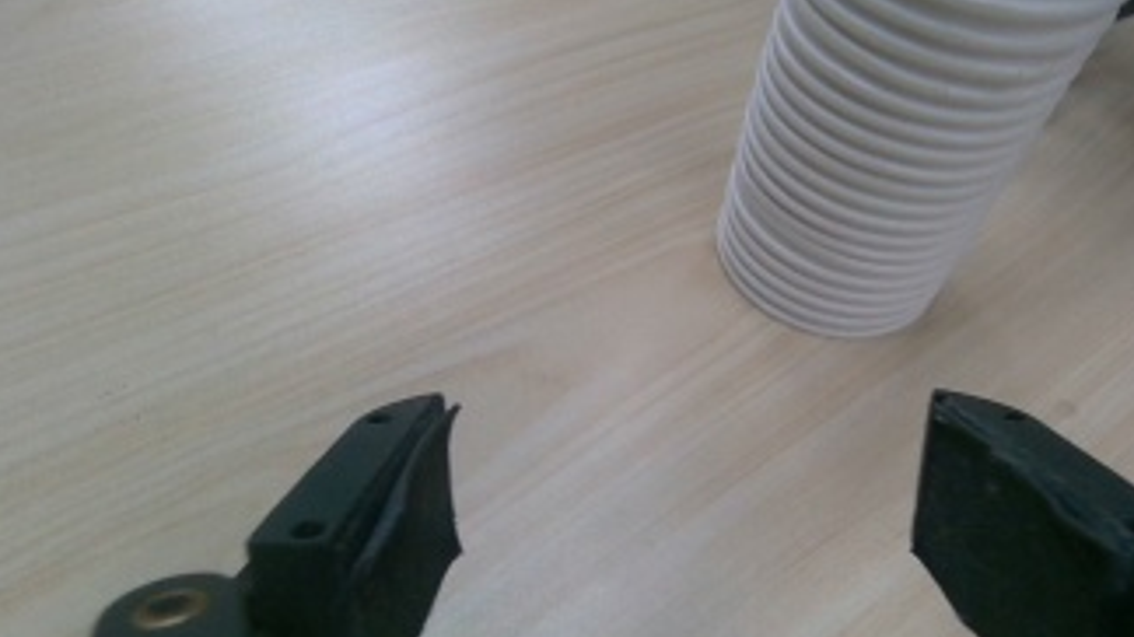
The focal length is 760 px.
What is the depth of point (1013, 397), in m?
0.224
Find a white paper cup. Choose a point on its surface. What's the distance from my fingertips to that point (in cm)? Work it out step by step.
Where the fingertips would meet: at (678, 446), depth: about 11.4 cm
White paper cup: at (918, 71), depth: about 16.0 cm
Ahead = object depth - fingertip depth = 16.0 - 11.4 = 4.6 cm
Right of the fingertips: about 5.5 cm
Down from the fingertips: about -7.6 cm
Total distance = sqrt(ahead^2 + right^2 + down^2) = sqrt(4.6^2 + 5.5^2 + (-7.6)^2) = 10.4 cm
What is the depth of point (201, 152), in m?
0.246
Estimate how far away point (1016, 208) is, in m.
0.277
